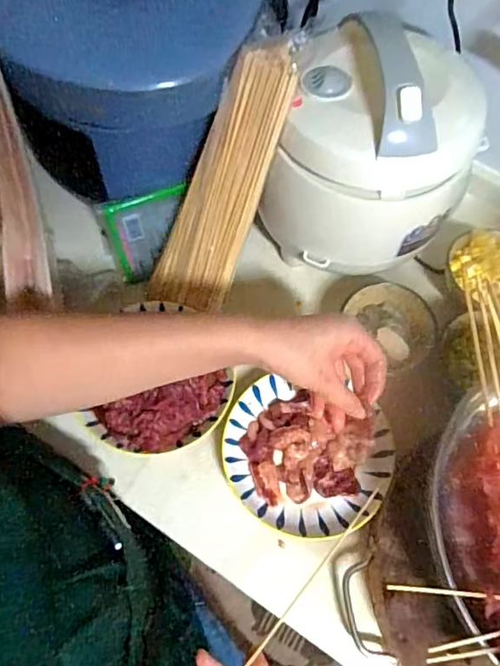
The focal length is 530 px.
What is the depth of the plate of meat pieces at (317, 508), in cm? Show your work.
Endpoints: (219, 457), (394, 457)
Real size ~ 18.4 cm
Apparent size = 394 - 219 = 175 px
Depth = focal length * real size / apparent size = 530 * 18.4 / 175 = 55.7 cm
